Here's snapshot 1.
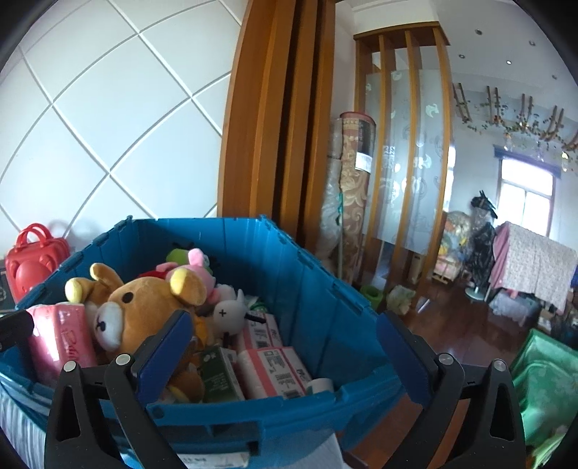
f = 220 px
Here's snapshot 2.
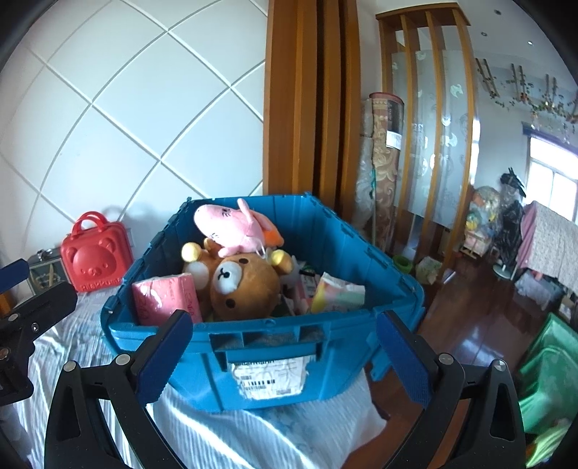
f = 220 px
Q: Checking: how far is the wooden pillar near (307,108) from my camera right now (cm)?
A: About 78.9cm.
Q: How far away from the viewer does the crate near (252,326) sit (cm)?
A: About 21.0cm.
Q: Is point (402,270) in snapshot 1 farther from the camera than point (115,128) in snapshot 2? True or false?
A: True.
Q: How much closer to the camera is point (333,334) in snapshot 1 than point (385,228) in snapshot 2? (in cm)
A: 100.5cm.
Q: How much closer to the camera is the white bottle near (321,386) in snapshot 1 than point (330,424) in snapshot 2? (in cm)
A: 10.6cm.
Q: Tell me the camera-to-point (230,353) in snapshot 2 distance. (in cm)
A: About 21.6cm.
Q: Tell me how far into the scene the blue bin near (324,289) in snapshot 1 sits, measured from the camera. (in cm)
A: About 28.1cm.
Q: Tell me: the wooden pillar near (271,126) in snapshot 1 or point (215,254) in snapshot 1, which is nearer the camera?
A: Point (215,254) in snapshot 1.
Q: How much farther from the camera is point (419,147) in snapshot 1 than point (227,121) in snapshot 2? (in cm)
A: 22.5cm.
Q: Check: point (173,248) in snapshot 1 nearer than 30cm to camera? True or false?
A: False.
